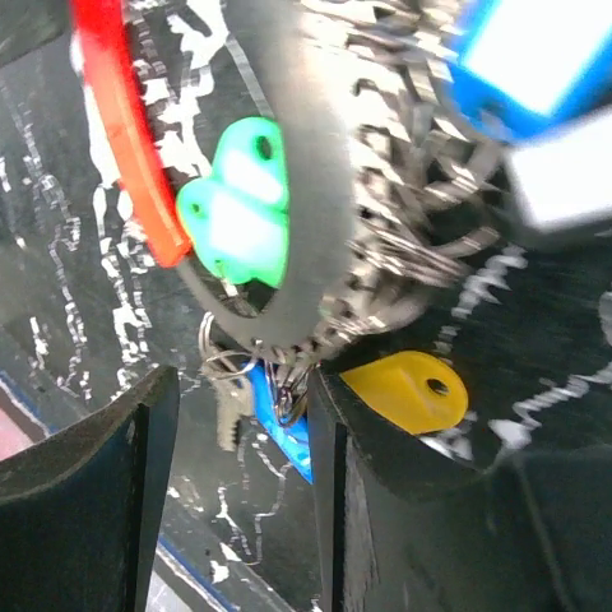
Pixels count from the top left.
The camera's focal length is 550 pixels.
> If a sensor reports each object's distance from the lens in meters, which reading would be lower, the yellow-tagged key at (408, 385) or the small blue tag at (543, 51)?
the small blue tag
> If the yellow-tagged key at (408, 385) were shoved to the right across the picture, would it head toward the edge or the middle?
the edge
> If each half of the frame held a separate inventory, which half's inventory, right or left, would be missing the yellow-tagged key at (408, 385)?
left
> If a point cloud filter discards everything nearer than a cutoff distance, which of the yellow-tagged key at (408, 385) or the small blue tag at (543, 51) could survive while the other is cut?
the yellow-tagged key
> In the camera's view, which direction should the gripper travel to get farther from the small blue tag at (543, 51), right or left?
left
